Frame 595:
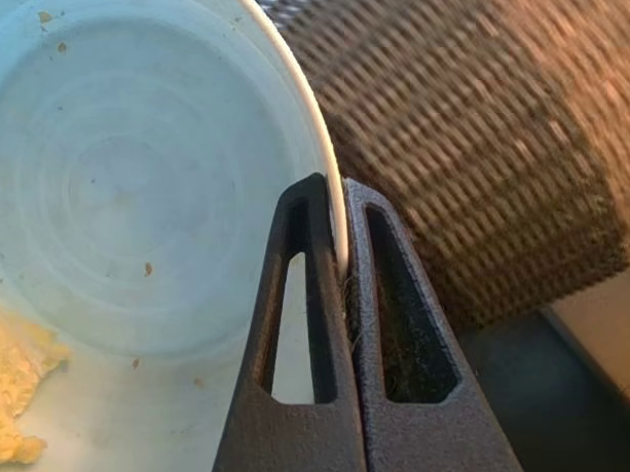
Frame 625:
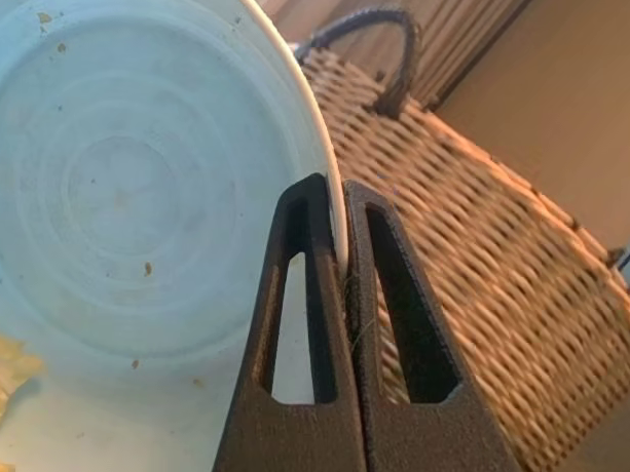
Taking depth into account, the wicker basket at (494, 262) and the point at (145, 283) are 33.9 cm apart.
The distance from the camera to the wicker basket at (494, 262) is 47.1 cm.
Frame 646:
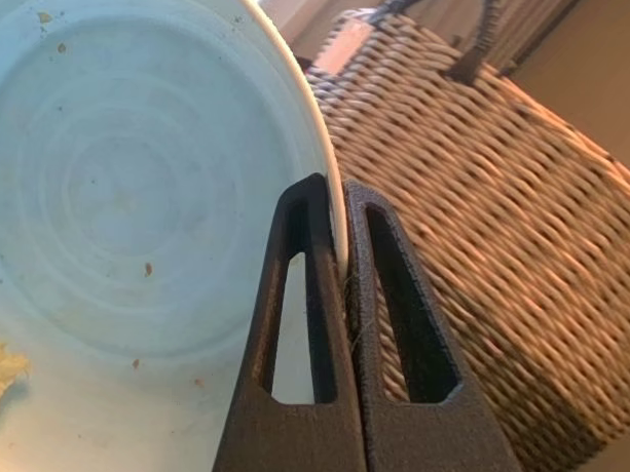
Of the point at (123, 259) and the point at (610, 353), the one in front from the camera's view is the point at (123, 259).
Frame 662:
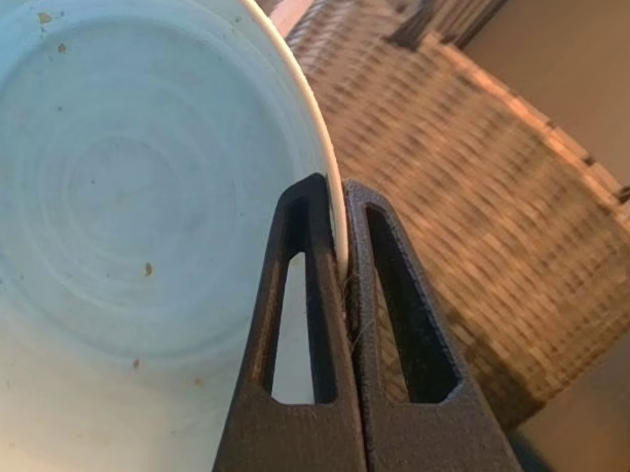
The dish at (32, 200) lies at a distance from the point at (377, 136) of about 35.8 cm.
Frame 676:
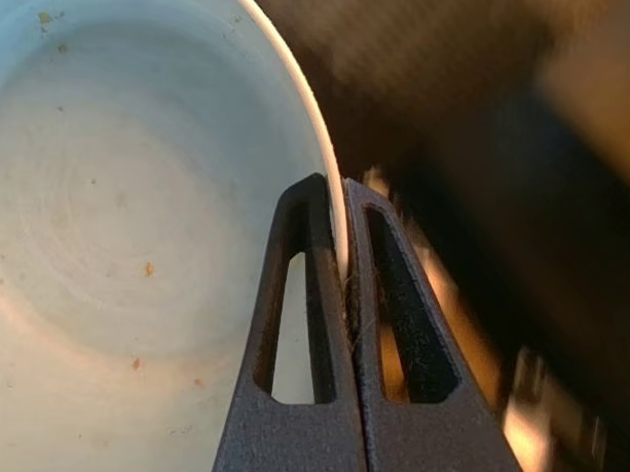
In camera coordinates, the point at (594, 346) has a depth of 67.1 cm.
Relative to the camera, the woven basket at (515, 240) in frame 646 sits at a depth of 47.9 cm.
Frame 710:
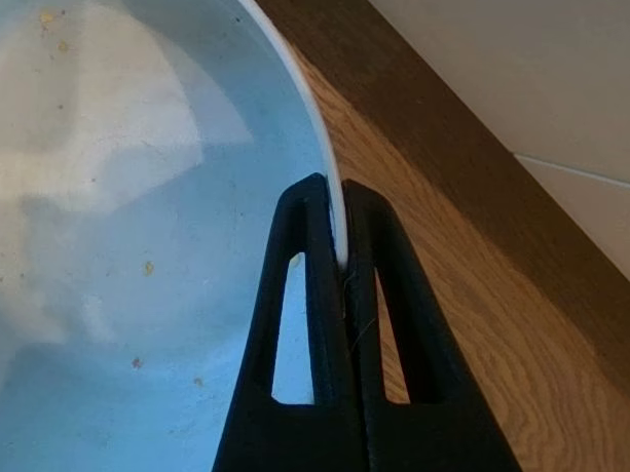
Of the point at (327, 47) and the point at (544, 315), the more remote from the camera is the point at (544, 315).
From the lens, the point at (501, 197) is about 70.0 cm away.
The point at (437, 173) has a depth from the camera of 67.1 cm.
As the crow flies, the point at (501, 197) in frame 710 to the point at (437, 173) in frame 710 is 8.0 cm.
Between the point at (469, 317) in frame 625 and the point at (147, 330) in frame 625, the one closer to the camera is the point at (147, 330) in frame 625.
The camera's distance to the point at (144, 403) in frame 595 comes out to 17.7 cm.
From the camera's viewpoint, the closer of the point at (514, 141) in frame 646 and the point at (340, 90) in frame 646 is the point at (514, 141) in frame 646.
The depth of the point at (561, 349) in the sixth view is 76.8 cm.
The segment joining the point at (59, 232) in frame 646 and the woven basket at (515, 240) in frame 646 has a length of 37.0 cm.
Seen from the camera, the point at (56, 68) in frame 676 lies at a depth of 15.6 cm.
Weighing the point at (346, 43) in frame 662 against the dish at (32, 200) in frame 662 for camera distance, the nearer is the dish at (32, 200) in frame 662.
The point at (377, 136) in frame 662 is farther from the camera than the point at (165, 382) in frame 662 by 32.4 cm.
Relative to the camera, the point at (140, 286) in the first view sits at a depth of 18.0 cm.
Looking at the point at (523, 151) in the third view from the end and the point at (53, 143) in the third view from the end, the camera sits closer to the point at (53, 143) in the third view from the end.
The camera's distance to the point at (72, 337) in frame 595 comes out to 18.6 cm.
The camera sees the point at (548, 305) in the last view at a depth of 75.3 cm.
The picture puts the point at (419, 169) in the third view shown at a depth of 50.8 cm.
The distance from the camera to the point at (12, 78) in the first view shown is 15.8 cm.
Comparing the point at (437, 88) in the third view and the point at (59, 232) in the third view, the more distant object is the point at (437, 88) in the third view.
